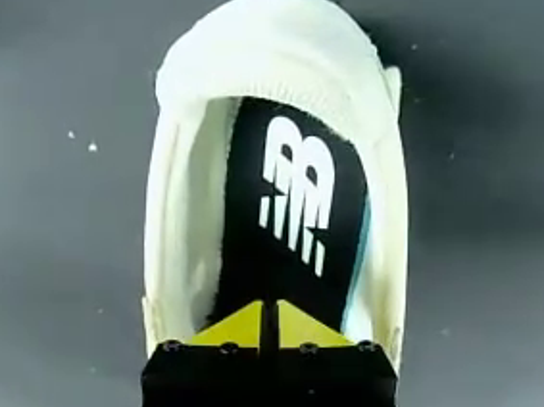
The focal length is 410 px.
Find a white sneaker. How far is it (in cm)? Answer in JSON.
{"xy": [275, 196], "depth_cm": 15.5}
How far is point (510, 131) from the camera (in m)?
0.176
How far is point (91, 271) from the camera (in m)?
0.210
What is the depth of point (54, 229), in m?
0.208
